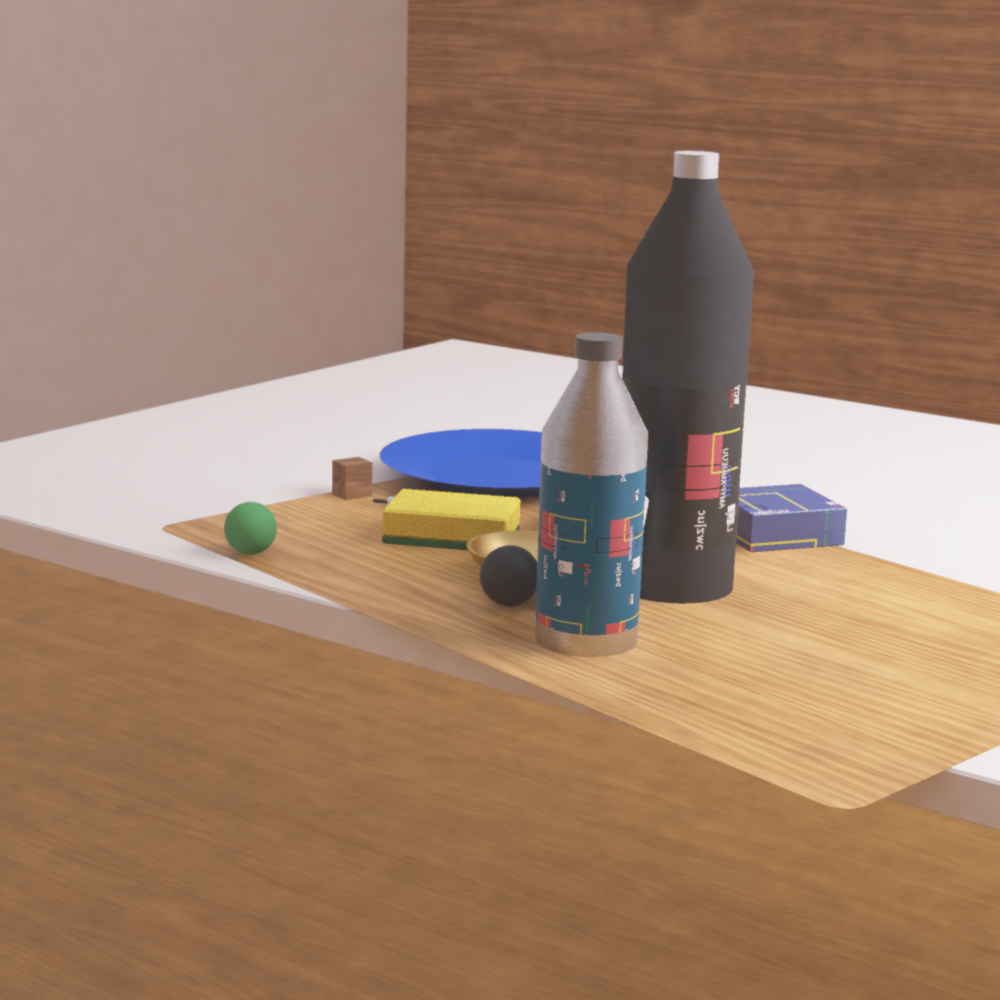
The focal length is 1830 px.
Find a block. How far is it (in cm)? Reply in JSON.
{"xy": [352, 478], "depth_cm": 153.0}
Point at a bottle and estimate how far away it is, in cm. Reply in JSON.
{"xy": [591, 510], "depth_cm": 116.0}
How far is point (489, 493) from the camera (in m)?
1.542
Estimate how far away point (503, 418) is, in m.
1.843
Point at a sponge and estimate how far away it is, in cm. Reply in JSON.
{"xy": [446, 518], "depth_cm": 140.0}
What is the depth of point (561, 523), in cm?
116.9
